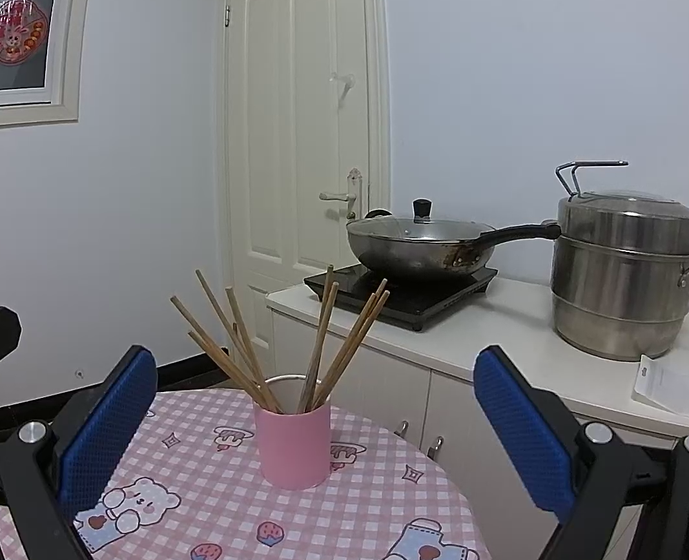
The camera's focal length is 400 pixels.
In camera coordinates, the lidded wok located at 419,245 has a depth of 69.7 centimetres.
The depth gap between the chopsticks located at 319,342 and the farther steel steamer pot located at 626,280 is 13.3 centimetres.
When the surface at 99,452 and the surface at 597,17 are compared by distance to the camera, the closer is the surface at 99,452.
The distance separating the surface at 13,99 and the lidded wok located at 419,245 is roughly 166.2 centimetres.
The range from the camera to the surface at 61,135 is 123.7 centimetres.
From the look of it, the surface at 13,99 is 109.0 centimetres from the camera.
